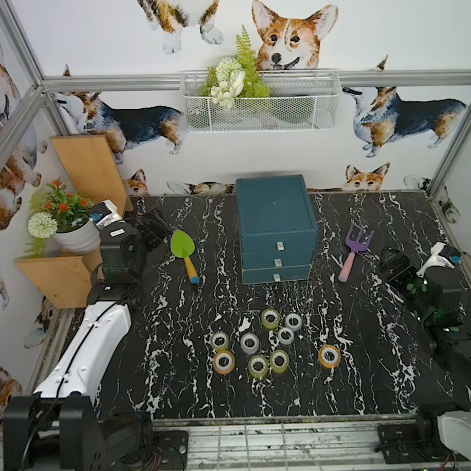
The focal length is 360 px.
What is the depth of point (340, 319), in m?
0.946
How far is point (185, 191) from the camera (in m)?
1.270
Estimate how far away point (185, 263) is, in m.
1.042
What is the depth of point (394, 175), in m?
1.243
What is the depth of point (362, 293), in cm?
100.1
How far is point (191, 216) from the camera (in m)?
1.191
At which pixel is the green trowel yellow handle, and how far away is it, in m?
(182, 245), 1.103 m
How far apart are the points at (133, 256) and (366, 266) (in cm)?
69.3
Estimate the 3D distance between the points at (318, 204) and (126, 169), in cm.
66.0
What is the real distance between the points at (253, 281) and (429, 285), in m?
0.476
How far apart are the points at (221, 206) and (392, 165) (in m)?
0.599
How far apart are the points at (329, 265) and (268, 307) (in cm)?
23.0
